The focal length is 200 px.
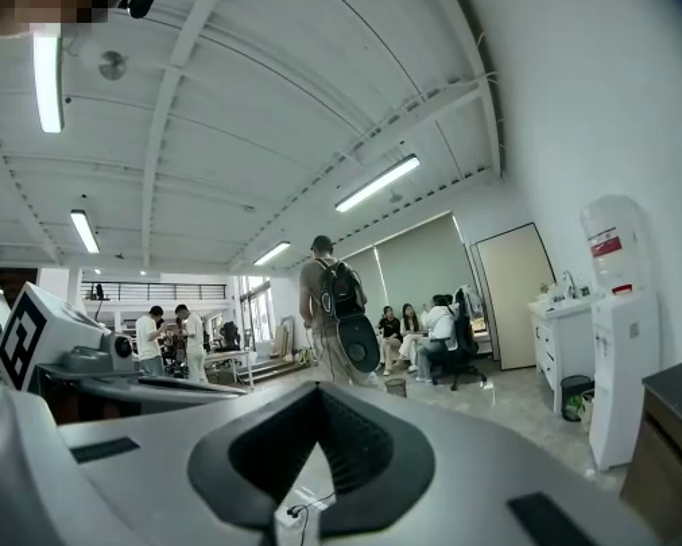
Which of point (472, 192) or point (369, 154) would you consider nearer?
point (369, 154)

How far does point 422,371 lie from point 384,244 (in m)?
2.637

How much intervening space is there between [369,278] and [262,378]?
3322 mm

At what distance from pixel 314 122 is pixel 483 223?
2951mm

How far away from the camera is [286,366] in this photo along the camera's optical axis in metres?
4.828

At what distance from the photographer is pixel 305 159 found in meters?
2.222

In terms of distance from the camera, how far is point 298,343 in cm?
548.3

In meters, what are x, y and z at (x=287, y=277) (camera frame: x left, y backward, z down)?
(1.568, -5.831, 0.117)

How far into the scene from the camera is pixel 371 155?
83.60 inches

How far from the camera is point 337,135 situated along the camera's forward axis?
1984mm

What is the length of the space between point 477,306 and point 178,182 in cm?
386.5

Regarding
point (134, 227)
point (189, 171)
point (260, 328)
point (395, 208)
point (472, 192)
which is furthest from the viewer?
point (260, 328)

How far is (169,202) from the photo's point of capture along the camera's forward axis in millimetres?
2111

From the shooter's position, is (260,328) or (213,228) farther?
(260,328)

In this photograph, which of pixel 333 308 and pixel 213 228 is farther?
pixel 213 228

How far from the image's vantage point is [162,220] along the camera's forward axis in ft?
7.806

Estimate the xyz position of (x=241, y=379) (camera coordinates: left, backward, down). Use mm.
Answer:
(2166, -3845, 2384)

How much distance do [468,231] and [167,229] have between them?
198.63 inches

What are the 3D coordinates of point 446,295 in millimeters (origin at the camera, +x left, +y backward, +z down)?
(-1739, -3171, 363)

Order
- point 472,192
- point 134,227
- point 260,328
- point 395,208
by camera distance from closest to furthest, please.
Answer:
point 134,227 < point 472,192 < point 395,208 < point 260,328

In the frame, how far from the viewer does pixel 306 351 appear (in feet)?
16.891

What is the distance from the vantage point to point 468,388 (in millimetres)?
2008

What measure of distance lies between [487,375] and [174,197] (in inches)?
185.26
